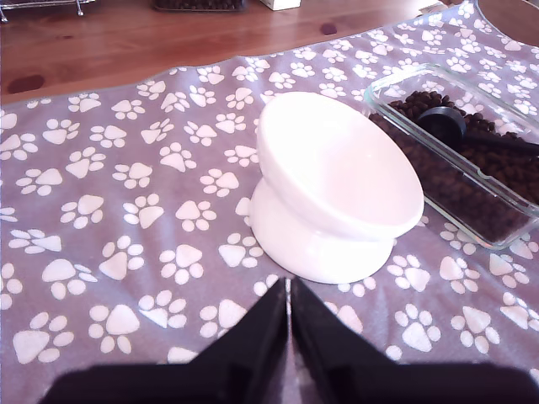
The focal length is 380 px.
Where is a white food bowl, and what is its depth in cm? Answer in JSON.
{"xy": [339, 193], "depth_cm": 29.3}
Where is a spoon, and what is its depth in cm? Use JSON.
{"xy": [442, 122], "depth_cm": 34.0}
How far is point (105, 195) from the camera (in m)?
0.30
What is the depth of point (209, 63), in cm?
46.3
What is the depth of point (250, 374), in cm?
7.2
